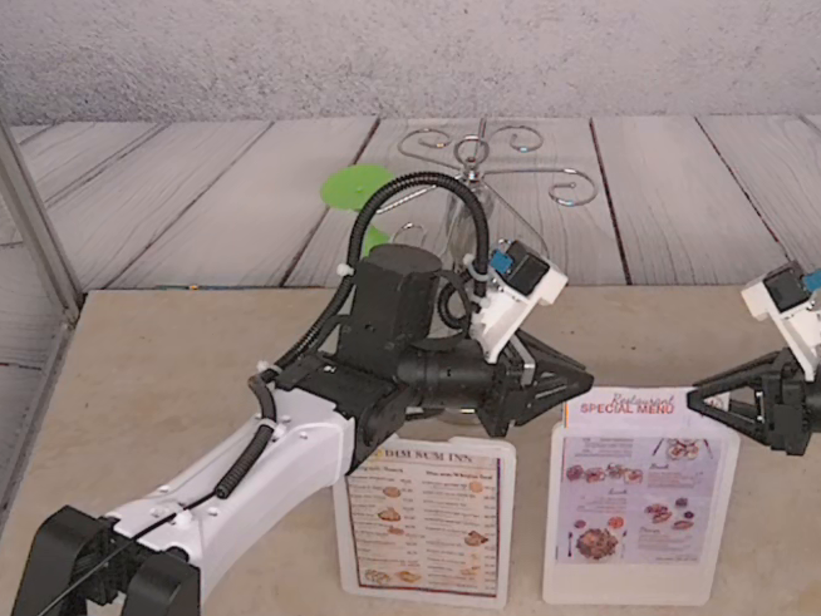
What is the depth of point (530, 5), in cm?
98.3
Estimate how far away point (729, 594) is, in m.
0.96
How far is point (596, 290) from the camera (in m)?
1.26
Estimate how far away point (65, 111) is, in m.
1.07
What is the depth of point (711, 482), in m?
0.87
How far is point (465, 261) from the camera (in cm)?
73.7
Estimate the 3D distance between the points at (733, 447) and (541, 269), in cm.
25.3
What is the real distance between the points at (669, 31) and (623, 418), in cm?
44.2
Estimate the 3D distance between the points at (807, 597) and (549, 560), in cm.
27.1
